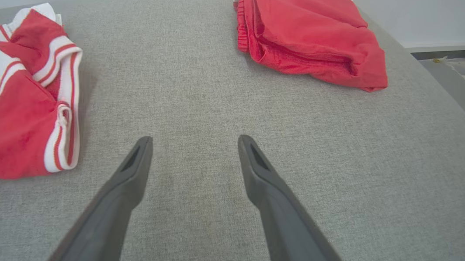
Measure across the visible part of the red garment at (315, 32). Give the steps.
Actual span ≈ 15.6 cm
Edges: (236, 9), (383, 52)
Span in pixels = sqrt((383 - 236)^2 + (52 - 9)^2) = 153 px
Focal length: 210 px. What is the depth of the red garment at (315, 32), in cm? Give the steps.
Depth = focal length * actual span / span in pixels = 210 * 15.6 / 153 = 21.4 cm
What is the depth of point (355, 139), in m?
0.18
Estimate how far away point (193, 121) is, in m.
0.19
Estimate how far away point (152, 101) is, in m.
0.20
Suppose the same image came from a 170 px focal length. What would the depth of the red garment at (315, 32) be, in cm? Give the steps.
Depth = focal length * actual span / span in pixels = 170 * 15.6 / 153 = 17.3 cm
